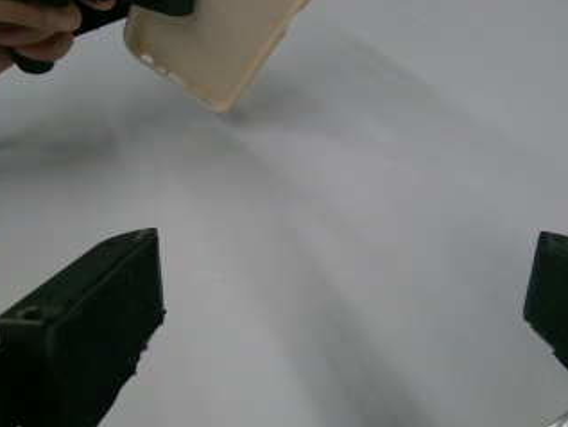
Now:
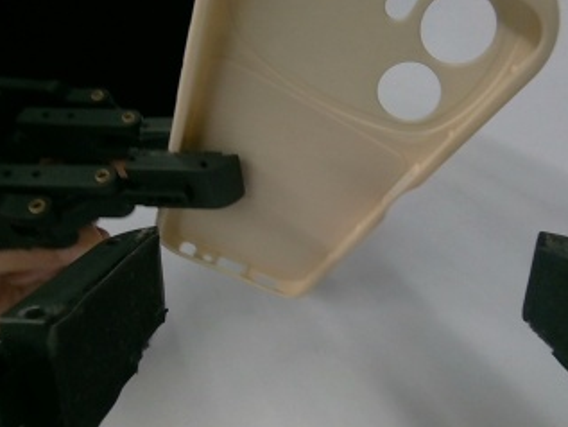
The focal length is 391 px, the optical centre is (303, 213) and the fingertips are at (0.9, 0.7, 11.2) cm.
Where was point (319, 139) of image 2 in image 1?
out of view
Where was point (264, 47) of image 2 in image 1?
out of view
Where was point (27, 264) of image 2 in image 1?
[20, 18]
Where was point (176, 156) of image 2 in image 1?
out of view
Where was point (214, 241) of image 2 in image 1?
[166, 57]
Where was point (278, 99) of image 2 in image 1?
out of view
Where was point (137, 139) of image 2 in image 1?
out of view
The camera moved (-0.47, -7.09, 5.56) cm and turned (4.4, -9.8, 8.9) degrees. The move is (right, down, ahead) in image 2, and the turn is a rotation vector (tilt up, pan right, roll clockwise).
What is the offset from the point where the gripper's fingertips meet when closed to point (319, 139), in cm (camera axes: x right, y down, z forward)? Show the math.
In image 1: out of view, so can't triangulate
Depth ≈ 13.1 cm
Right of the camera = (x − centre x) × depth / focal length = (319 − 303) × 13.1 / 391 = 0.5 cm
Down from the camera = (y − centre y) × depth / focal length = (139 − 213) × 13.1 / 391 = -2.5 cm
Offset = (right, down, depth) − fingertips = (0.5, -2.5, 13.1) − (0.9, 0.7, 11.2) = (-0.4, -3.2, 1.9) cm
Between the fingers? no
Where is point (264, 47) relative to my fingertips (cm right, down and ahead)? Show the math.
In image 1: out of view, so can't triangulate
Depth ≈ 11.2 cm
Right of the camera = (x − centre x) × depth / focal length = (264 − 303) × 11.2 / 391 = -1.1 cm
Down from the camera = (y − centre y) × depth / focal length = (47 − 213) × 11.2 / 391 = -4.8 cm
Offset = (right, down, depth) − fingertips = (-1.1, -4.8, 11.2) − (0.9, 0.7, 11.2) = (-2.0, -5.5, 0.0) cm
Between the fingers? no
